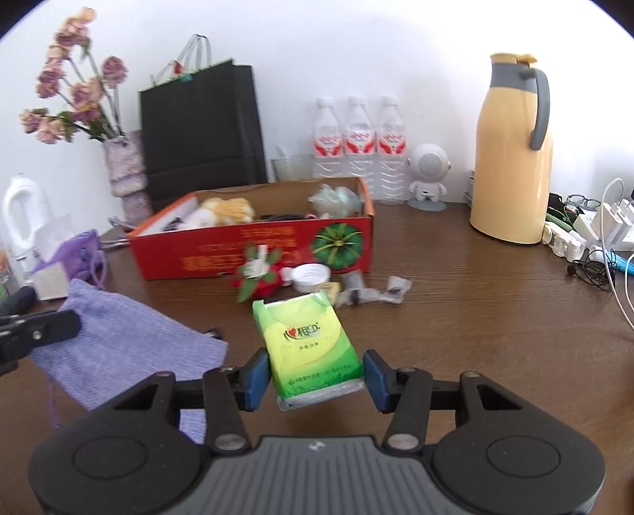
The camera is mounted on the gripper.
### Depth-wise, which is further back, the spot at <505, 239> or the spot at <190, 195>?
The spot at <190, 195>.

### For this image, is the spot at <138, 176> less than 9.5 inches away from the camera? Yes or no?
No.

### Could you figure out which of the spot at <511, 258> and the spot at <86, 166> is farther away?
The spot at <86, 166>.

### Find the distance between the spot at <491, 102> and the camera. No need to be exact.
Approx. 13 inches.

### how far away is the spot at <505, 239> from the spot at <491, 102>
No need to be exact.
Approx. 9 inches.

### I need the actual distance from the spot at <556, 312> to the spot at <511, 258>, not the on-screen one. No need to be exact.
Approx. 5 inches.

